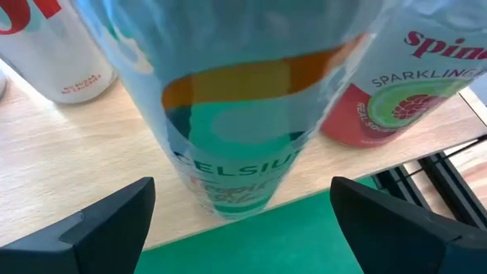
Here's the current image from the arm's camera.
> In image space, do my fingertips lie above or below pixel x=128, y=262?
above
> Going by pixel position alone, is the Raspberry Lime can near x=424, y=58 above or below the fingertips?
above
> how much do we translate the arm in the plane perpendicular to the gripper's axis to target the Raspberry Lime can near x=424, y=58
right 2.5 inches, then up 2.0 inches
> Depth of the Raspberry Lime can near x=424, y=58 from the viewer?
approximately 3.9 inches
